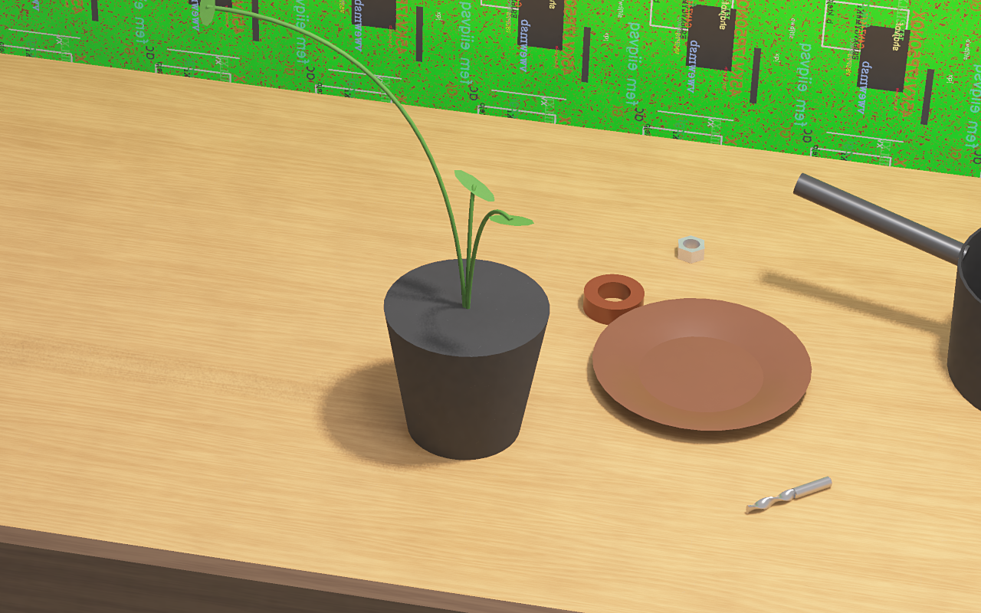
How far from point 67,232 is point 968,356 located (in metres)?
0.90

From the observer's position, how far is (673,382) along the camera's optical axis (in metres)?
2.86

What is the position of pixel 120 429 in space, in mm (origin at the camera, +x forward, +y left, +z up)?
(2785, 337, -112)

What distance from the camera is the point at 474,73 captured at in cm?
332.6

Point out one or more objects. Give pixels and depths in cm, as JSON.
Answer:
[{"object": "nut", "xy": [690, 249], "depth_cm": 301.5}]

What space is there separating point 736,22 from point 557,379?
1.815ft

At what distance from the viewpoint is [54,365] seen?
9.385 feet

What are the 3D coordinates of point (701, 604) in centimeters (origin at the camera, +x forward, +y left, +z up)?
(261.2, -18.0, -25.4)

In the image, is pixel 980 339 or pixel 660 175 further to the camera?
pixel 660 175

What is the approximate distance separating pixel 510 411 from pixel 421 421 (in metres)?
0.08

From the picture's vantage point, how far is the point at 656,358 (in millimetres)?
2886

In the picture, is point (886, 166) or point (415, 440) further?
point (886, 166)

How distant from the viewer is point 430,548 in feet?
8.73

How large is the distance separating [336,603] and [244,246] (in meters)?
0.70

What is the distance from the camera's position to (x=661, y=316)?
9.596 ft

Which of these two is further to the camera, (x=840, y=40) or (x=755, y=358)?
(x=840, y=40)

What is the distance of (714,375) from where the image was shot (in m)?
2.87

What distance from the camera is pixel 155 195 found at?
309.2cm
